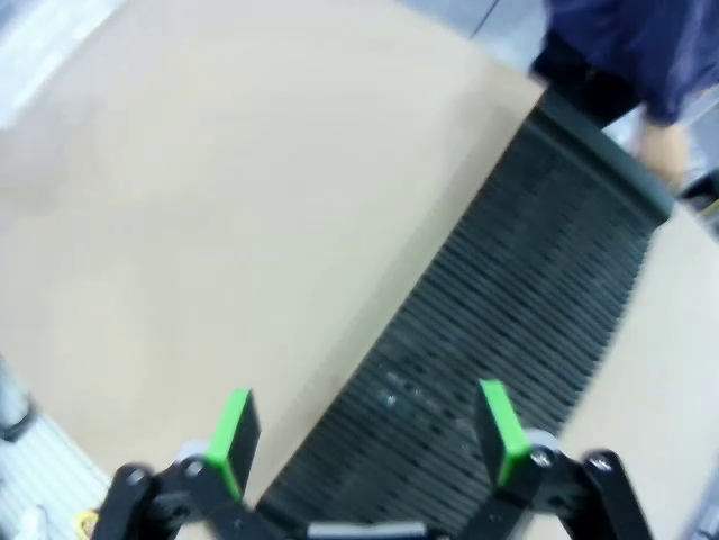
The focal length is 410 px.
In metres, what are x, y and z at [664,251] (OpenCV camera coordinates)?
(0.325, -0.030, 0.346)

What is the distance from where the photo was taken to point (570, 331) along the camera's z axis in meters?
0.315

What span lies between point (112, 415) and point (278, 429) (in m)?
0.160

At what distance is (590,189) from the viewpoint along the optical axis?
336 millimetres

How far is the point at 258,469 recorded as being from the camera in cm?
30.7

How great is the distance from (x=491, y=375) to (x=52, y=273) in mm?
426

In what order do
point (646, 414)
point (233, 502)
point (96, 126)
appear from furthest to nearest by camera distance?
1. point (96, 126)
2. point (646, 414)
3. point (233, 502)

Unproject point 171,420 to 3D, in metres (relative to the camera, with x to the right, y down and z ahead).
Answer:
(-0.164, 0.122, 0.312)

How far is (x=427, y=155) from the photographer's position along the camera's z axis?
0.360 meters

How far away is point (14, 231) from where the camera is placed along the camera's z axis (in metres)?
0.332

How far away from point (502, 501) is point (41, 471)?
643 mm

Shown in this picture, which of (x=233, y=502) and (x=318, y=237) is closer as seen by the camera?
(x=233, y=502)

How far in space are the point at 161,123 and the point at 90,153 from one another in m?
0.088

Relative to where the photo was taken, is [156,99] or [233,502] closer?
[233,502]

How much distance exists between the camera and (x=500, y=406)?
11.6cm

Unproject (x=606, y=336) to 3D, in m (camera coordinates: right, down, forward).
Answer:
(0.221, 0.051, 0.315)

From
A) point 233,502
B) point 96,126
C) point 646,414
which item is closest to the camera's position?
point 233,502

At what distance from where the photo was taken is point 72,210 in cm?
33.8

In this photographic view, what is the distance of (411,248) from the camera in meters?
0.343

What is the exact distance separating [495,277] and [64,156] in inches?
18.00

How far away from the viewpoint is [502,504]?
0.080m

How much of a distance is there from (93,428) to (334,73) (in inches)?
16.52
